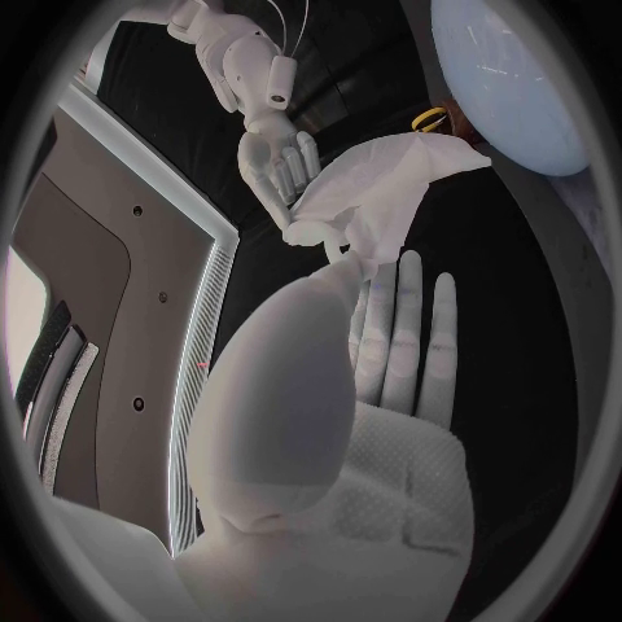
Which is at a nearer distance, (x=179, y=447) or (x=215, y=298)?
(x=179, y=447)

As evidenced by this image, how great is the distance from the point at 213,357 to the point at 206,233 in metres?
0.801

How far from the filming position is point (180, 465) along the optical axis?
812mm

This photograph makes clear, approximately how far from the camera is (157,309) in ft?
3.009

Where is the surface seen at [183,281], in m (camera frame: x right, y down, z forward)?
(-0.953, -0.178, 1.086)

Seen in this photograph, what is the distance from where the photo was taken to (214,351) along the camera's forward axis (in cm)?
115.0

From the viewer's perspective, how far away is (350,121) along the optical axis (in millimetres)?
792

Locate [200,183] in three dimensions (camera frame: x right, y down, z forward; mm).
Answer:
(-946, -863, 1153)

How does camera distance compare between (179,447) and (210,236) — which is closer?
(179,447)

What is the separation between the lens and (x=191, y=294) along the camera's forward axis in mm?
1133

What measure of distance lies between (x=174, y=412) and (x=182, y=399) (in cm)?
9.6

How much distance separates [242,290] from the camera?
3.759 ft

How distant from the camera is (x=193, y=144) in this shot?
883mm

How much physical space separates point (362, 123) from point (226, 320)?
134.9 cm

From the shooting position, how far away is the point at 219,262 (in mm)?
1332

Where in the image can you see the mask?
(389, 188)

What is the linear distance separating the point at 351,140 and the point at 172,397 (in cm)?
175.7
